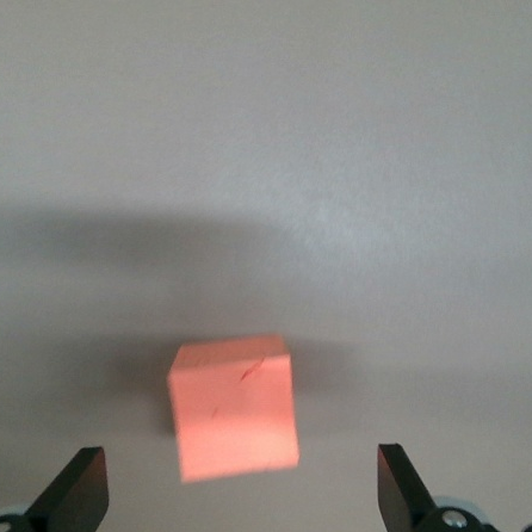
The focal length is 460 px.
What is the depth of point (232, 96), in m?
0.274
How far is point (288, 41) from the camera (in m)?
0.273
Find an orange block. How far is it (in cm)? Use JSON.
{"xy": [235, 408], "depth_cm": 24.0}
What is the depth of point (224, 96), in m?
0.274
